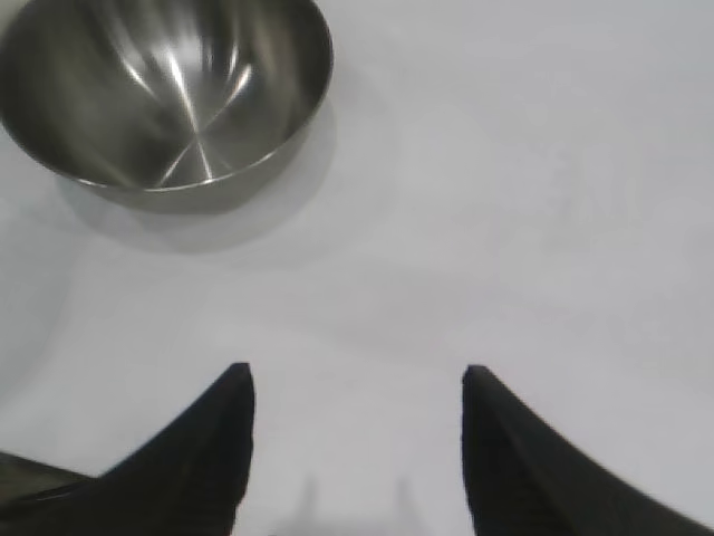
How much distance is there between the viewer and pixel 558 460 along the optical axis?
0.085 m

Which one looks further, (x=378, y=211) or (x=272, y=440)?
(x=378, y=211)

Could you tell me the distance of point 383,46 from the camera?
1.619 feet

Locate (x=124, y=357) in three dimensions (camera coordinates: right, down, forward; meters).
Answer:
(-0.144, 0.062, 0.350)

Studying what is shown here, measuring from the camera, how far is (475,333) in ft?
1.200

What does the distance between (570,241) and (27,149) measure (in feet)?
1.135

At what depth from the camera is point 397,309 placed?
372mm

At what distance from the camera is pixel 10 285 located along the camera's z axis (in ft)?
1.214

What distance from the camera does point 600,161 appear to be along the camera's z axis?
0.438 meters

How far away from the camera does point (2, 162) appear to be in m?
0.417

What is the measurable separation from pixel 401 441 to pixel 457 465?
34 millimetres

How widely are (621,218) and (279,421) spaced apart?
27.6 centimetres

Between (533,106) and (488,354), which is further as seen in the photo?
(533,106)

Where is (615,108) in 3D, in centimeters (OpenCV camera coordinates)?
(20.5, -11.8, 46.5)

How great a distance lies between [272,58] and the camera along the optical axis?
1.440ft

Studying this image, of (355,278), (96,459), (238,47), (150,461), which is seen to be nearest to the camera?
(150,461)

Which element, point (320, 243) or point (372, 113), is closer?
point (320, 243)

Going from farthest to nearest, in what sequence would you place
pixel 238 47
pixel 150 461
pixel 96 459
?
pixel 238 47 → pixel 96 459 → pixel 150 461

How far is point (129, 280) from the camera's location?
0.375 meters

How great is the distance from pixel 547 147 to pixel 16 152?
15.58 inches

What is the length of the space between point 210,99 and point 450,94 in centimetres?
19.1

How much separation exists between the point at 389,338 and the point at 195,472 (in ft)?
0.937

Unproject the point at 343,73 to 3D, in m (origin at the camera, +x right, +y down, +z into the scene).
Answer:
(-0.015, -0.152, 0.476)
